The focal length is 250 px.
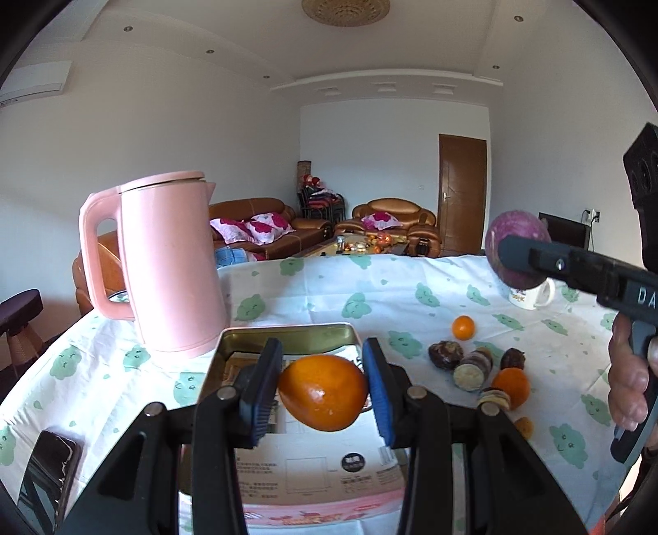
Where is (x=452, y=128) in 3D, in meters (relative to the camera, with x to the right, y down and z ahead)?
(2.269, -2.657, 3.343)

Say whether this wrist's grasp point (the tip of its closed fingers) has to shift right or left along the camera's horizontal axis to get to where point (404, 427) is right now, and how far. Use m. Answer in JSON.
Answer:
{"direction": "right", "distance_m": 0.026}

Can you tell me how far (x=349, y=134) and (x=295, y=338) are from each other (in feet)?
15.39

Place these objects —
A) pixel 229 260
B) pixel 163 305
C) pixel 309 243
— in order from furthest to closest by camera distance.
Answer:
pixel 309 243
pixel 229 260
pixel 163 305

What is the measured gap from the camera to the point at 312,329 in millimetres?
282

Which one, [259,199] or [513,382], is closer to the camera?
[513,382]

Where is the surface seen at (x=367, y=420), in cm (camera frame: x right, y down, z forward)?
(4.1, 12.7, 20.2)

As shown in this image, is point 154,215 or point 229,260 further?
point 229,260

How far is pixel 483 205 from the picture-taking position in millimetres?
3583

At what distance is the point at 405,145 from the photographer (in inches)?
147.87

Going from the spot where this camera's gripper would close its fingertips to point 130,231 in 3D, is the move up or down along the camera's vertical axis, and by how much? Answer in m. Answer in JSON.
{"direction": "up", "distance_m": 0.093}

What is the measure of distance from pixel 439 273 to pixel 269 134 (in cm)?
403.9

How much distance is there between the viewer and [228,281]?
0.43m

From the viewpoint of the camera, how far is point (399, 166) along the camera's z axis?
3.91 m

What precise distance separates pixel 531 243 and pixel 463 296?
0.41m

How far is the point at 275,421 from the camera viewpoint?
20.1 cm

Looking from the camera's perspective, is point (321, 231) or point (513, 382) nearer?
point (513, 382)

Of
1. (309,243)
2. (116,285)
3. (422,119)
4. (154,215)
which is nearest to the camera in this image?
(154,215)

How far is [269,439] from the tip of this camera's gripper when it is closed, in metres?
0.12

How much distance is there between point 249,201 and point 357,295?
10.091 ft

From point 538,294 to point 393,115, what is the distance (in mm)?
4512

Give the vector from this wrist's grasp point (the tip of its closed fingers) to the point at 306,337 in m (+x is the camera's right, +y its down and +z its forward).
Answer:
(-0.017, 0.030, 0.156)

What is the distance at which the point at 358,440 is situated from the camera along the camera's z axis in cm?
18.2

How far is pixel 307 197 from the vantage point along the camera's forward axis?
4.20 metres

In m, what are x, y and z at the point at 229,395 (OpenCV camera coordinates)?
(-0.031, 0.038, 0.074)

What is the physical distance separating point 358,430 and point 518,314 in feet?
1.31

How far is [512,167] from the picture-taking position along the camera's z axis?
2499 millimetres
